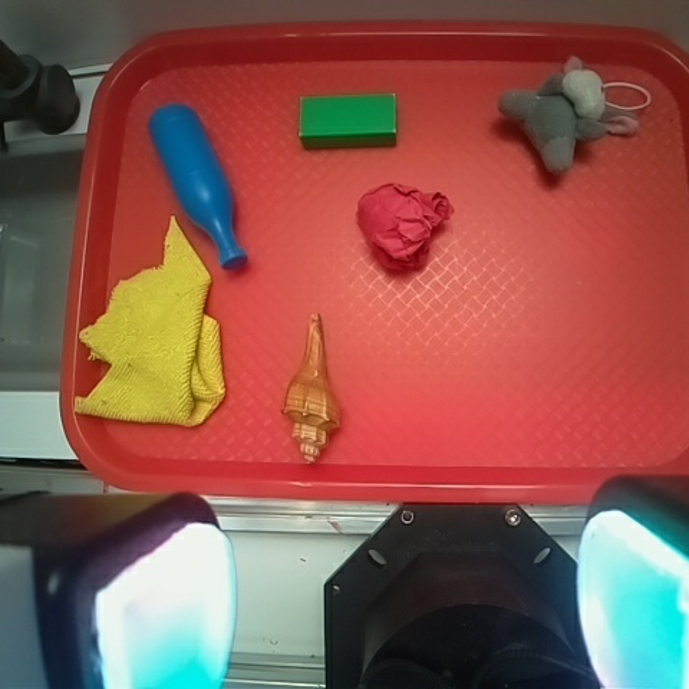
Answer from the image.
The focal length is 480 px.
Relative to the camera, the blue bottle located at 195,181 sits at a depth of 0.293 m.
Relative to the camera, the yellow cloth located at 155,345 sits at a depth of 0.296 m.
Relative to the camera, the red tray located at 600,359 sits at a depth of 0.300 m.
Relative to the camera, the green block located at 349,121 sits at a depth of 0.307 m.
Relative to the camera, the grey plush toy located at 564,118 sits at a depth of 0.281 m.
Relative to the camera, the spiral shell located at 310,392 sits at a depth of 0.279 m.
